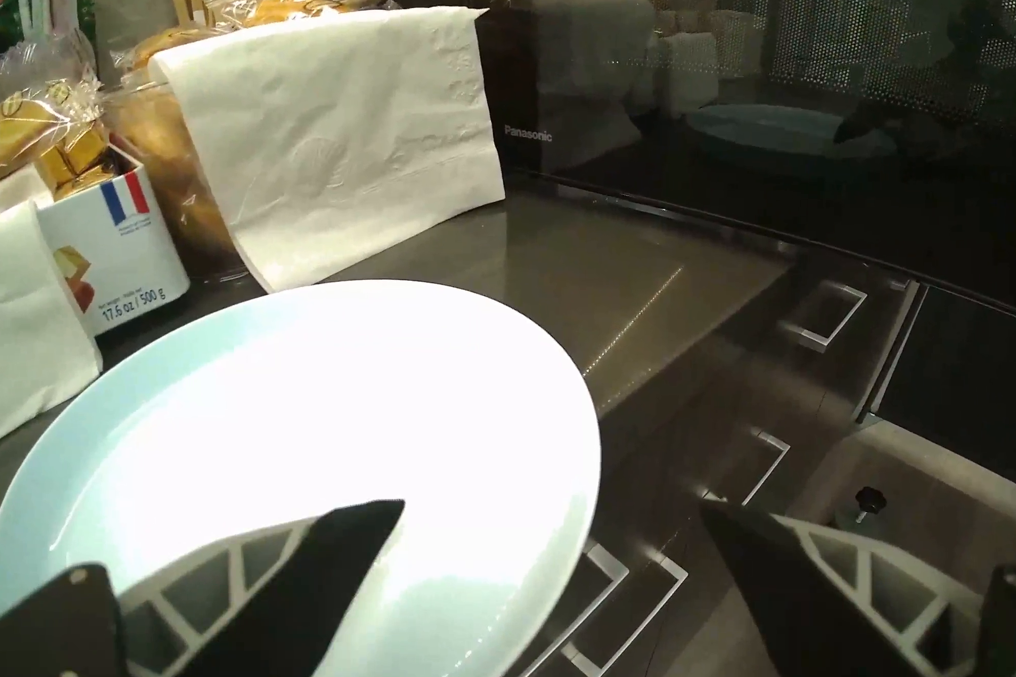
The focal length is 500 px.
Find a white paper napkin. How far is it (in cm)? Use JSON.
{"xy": [339, 131], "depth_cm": 23.6}
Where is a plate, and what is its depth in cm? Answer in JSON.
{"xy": [289, 406], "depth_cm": 18.1}
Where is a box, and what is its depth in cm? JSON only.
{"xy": [116, 258], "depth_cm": 19.4}
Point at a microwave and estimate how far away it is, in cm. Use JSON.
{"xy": [930, 75], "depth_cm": 17.6}
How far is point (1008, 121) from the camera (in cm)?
16.5
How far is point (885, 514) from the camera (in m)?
1.103
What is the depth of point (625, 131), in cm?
28.1
